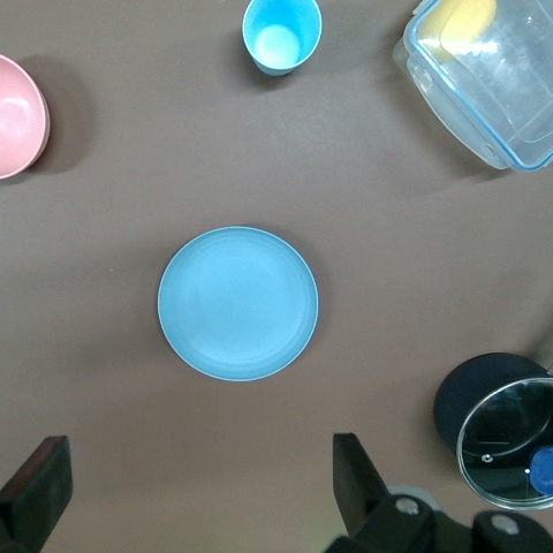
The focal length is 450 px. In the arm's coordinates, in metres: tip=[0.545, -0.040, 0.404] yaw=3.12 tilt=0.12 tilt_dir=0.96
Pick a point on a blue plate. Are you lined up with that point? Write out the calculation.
Blue plate: at (236, 290)
Spot straight below the gripper: (242, 256)
Error right in the image: about -0.008 m
Error up in the image: about -0.044 m
Image right, in the arm's axes = (cos(yaw), sin(yaw)) = (cos(3.12), sin(3.12)) = (-1.000, 0.022)
Image up, in the arm's axes = (-sin(yaw), cos(yaw)) = (-0.022, -1.000)
Move = error right * image right + error up * image up = -0.008 * (-1.000, 0.022) + (-0.044) * (-0.022, -1.000) = (0.009, 0.044) m
Goal = tip + move = (0.545, -0.040) + (0.009, 0.044) = (0.554, 0.004) m
Distance to move = sqrt(0.009^2 + 0.044^2) = 0.045 m
Lined up (within 0.02 m)? 0.045 >= 0.02, so no
